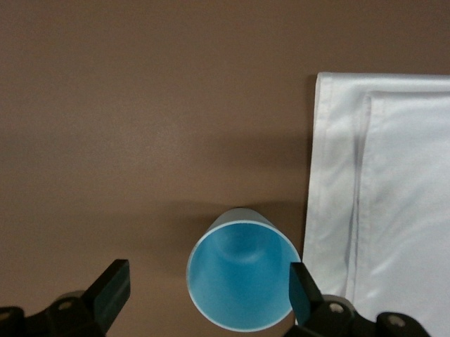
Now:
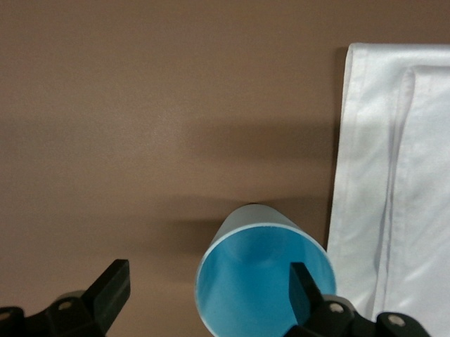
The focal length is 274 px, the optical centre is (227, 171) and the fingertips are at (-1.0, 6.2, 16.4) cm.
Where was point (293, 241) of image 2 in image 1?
[271, 238]
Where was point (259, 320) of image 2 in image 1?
[242, 305]
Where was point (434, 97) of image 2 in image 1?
[388, 117]
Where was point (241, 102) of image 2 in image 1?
[228, 120]
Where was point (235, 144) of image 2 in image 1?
[224, 155]
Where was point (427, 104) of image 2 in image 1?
[383, 123]
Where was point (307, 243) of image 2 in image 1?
[282, 241]
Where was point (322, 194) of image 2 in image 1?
[298, 199]
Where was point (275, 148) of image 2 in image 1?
[258, 159]
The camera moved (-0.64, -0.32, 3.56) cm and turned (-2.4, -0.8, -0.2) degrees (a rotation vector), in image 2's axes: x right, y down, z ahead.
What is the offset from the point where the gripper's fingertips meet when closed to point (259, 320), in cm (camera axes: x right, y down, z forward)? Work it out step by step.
Match in image 1: (242, 305)
Lens distortion: small
Without the rotation = (242, 305) rotated by (2.4, 0.8, 0.2) degrees = (245, 291)
Shift in y = 291 - 320 = -29 px
Pixels from centre = 291 - 171 = 120 px
Depth = (focal length * move down - pixels from centre * move ahead) / shift = (274 * (-0.32) - 120 * 3.56) / (-29) = (-87.68 - 427.2) / (-29) = -514.88 / (-29) = 17.8 cm
Right of the camera = (x - centre x) * depth / focal length = (259 - 227) * 17.8 / 274 = 2.1 cm
Down from the camera = (y - centre y) * depth / focal length = (320 - 171) * 17.8 / 274 = 9.7 cm
From the fingertips = (right, down, depth) - fingertips = (2.1, 9.7, 17.8) - (-1.0, 6.2, 16.4) = (3.1, 3.5, 1.4) cm
If I closed now, would that point be between the fingertips? no
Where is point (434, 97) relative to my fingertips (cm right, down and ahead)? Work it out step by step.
Match in image 1: (388, 117)
Lens distortion: small
Without the rotation = (388, 117) rotated by (2.4, 0.8, 0.2) degrees = (395, 105)
Shift in x = 395 - 434 = -39 px
Pixels from centre = 395 - 227 = 168 px
Depth = (focal length * move right - pixels from centre * move ahead) / shift = (274 * (-0.64) - 168 * 3.56) / (-39) = (-175.36 - 598.08) / (-39) = -773.44 / (-39) = 19.8 cm
Right of the camera ~ 15.2 cm
Down from the camera ~ -5.4 cm
From the fingertips = (right, down, depth) - fingertips = (15.2, -5.4, 19.8) - (-1.0, 6.2, 16.4) = (16.2, -11.6, 3.4) cm
If I closed now, would that point be between the fingertips? no
